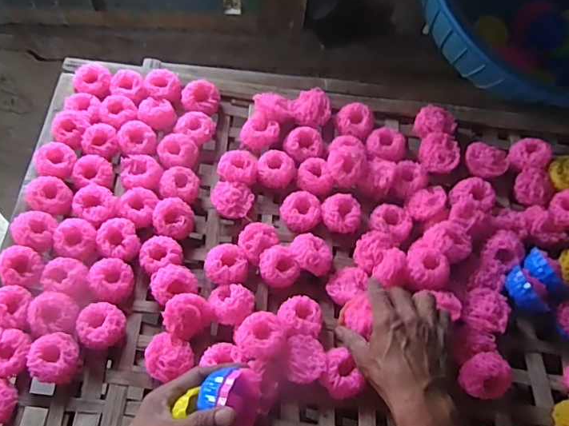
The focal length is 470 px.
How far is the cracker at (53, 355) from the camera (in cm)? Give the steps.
Edge pixels: (26, 361), (81, 361)
Actual span: about 6.1 cm
Span in pixels = 81 - 26 = 55 px
Depth = focal length * actual span / span in pixels = 470 * 6.1 / 55 = 52.1 cm
